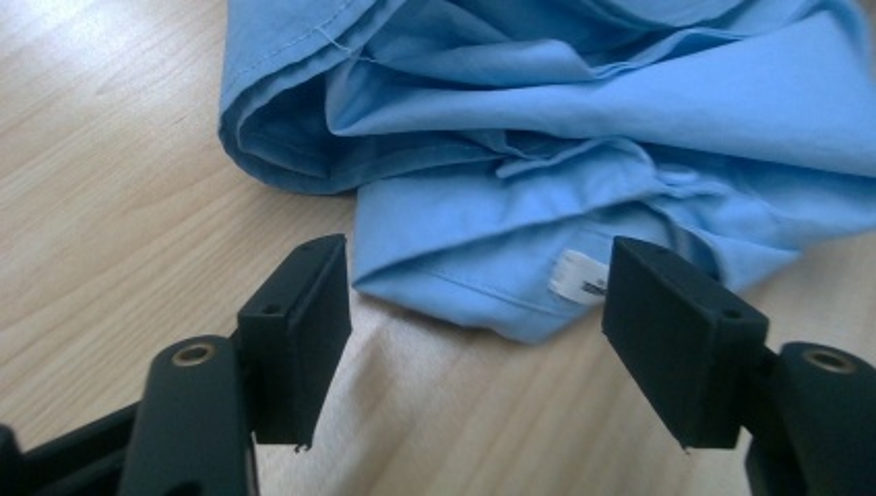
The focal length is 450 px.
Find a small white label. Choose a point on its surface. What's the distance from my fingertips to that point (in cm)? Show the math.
Where the fingertips would meet: at (476, 278), depth ≈ 11.4 cm
Small white label: at (577, 277), depth ≈ 11.5 cm
Ahead = object depth - fingertip depth = 11.5 - 11.4 = 0.1 cm
Right of the fingertips ≈ 2.6 cm
Down from the fingertips ≈ 0.0 cm
Distance = sqrt(ahead^2 + right^2 + down^2) = sqrt(0.1^2 + 2.6^2 + 0.0^2) = 2.6 cm
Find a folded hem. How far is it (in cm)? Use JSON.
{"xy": [465, 296], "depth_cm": 12.0}
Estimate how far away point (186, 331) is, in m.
0.132
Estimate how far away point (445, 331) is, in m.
0.130
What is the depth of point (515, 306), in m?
0.118
